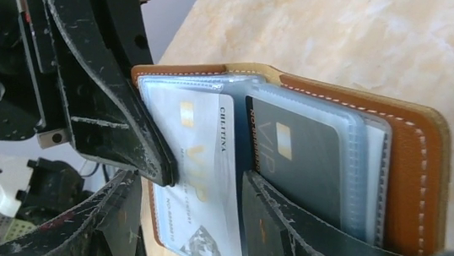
The gripper's remaining advance to be level with the pale card @ (195, 142) is 17 millimetres.
In the photo, the card holder @ (408, 167) is found to the right of the gripper.
To be in line with the dark card @ (300, 159), the fingertips should slide 35 millimetres to the right.
Measured sideways from the fingers, the position of the pale card @ (195, 142) is 2 millimetres to the right.
The distance between the lens and the dark card @ (300, 159) is 111 millimetres.
